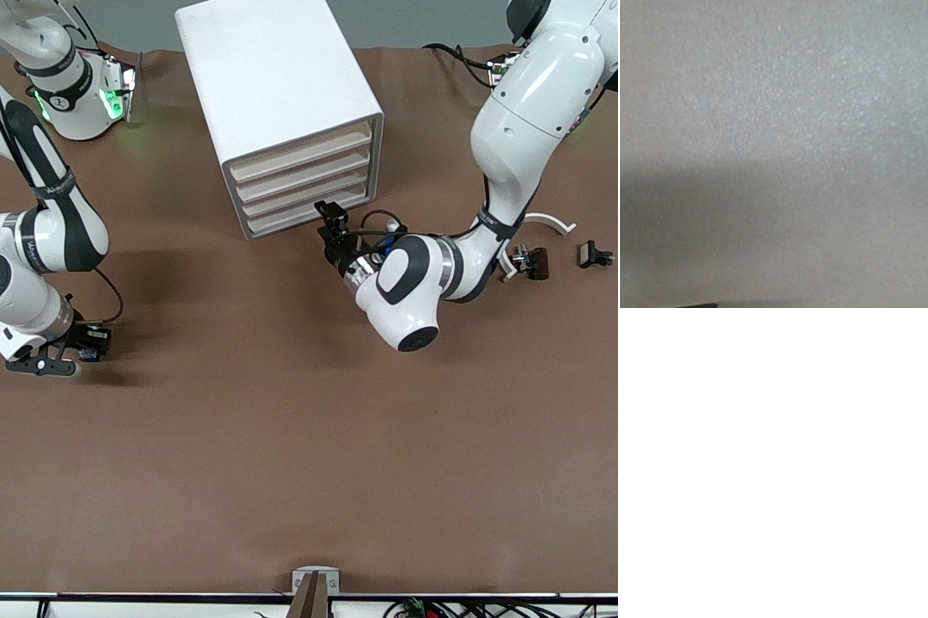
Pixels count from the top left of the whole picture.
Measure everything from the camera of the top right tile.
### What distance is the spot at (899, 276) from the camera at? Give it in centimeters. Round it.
15 centimeters

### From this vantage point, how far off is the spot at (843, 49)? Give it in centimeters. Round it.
15 centimeters

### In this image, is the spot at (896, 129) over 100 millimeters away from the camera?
yes

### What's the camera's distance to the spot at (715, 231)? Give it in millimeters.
146 millimeters

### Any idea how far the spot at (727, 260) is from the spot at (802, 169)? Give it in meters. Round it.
0.04 meters

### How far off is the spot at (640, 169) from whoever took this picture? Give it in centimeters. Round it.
14 centimeters

